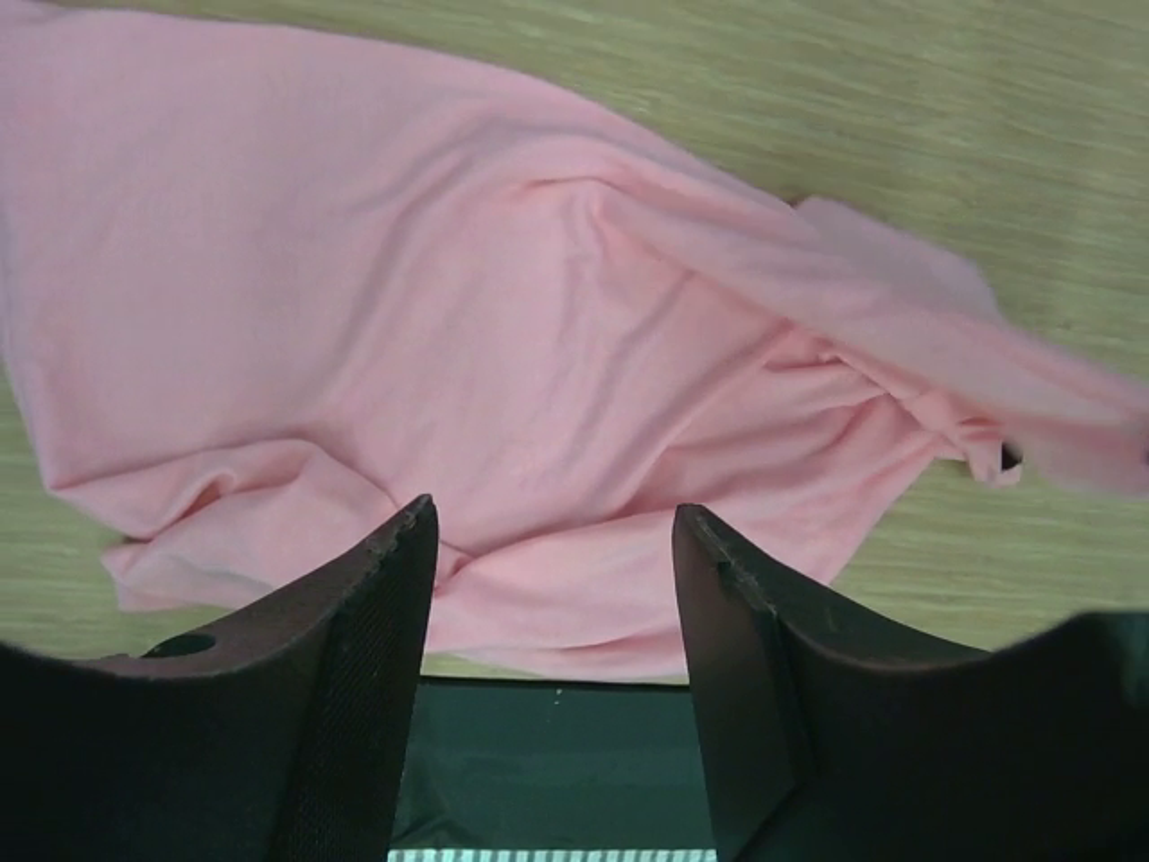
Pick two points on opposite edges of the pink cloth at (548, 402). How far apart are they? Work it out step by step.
Actual span ≈ 30.1 cm
Opposite edges: (507, 663), (596, 106)
Span in pixels = √((596 − 507)² + (663 − 106)²) = 564 px
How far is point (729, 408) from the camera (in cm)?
39.5
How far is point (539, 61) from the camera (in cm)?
34.5
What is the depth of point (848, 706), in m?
0.062
